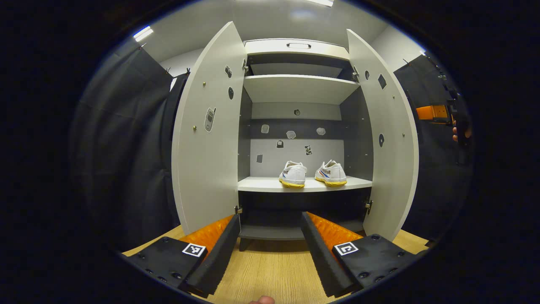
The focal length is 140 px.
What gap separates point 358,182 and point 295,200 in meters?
0.367

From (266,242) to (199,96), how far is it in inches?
25.37

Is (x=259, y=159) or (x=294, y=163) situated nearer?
(x=294, y=163)

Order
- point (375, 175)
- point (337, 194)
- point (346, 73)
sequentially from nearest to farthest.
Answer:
point (375, 175) → point (346, 73) → point (337, 194)

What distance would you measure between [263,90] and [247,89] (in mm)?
82

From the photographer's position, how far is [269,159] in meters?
0.726

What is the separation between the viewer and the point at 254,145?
2.403 ft

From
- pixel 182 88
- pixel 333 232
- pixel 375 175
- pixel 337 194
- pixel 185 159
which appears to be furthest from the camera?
pixel 182 88

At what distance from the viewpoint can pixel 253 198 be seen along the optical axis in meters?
0.692

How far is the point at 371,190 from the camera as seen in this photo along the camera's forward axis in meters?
0.375

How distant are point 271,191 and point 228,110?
31.1 cm

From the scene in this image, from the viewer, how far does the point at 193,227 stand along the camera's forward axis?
173 millimetres

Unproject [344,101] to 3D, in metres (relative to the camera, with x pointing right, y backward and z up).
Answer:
(0.409, -0.608, 0.336)

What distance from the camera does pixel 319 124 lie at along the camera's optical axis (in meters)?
0.703

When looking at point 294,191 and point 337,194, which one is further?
point 337,194

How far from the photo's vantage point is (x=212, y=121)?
0.262m

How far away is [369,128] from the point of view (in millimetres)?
403

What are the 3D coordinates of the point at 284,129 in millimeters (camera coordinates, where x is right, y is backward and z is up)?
(79, -720, 155)

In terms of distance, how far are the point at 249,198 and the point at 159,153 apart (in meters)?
0.760

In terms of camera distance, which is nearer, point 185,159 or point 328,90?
point 185,159

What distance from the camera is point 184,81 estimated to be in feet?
2.935

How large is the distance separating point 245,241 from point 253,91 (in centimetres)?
78.4

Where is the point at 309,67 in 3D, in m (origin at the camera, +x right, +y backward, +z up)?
(0.214, -0.555, 0.526)
